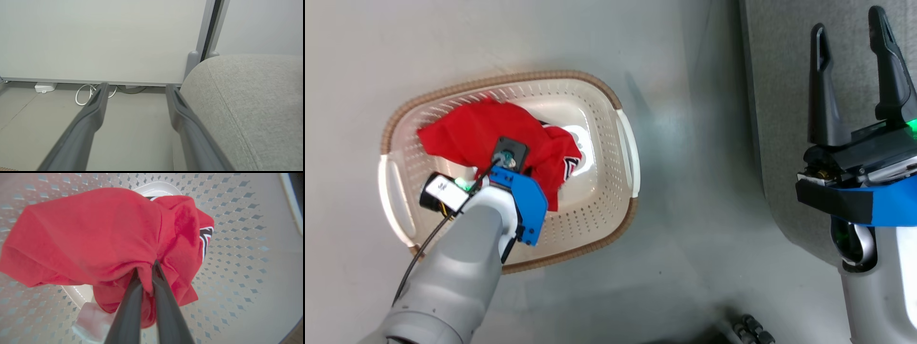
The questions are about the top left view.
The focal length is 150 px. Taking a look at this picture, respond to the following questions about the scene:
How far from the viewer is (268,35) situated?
0.548m

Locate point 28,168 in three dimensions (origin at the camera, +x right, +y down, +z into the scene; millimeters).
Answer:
(-386, 261, 413)

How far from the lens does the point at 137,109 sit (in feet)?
2.118

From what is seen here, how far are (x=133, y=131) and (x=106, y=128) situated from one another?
0.348 ft

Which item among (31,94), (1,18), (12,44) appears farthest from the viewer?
(31,94)

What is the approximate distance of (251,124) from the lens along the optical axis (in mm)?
168

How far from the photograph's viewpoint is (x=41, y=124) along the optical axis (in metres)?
0.544

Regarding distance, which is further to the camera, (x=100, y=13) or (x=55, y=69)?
(x=55, y=69)

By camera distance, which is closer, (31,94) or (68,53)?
(68,53)

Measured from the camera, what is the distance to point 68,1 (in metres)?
0.466

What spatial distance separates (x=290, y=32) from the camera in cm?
53.9

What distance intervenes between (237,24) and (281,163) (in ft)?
1.723

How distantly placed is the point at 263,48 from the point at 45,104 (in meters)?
0.963

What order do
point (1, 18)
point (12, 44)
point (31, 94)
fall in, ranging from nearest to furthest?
point (1, 18) < point (12, 44) < point (31, 94)

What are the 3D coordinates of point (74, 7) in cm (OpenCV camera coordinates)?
(-27.9, -27.8, 47.9)

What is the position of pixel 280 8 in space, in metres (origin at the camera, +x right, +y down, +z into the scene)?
(0.434, -0.258, 0.491)

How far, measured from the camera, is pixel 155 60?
2.004 feet

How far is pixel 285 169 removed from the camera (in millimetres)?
126

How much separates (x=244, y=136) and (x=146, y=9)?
0.472 metres

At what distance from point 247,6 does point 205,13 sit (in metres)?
0.136

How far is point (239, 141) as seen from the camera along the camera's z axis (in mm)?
162

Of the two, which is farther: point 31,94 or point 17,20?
point 31,94

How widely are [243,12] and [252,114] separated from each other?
474 mm
